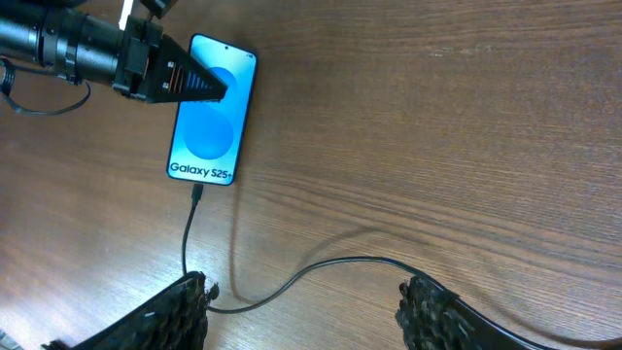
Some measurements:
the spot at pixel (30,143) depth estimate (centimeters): 65.2
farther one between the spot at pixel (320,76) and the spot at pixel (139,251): spot at pixel (139,251)
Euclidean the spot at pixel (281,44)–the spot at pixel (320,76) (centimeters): 6.9
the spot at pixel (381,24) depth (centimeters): 31.0
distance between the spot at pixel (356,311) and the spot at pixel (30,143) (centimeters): 74.3
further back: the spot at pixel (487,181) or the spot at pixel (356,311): spot at pixel (356,311)
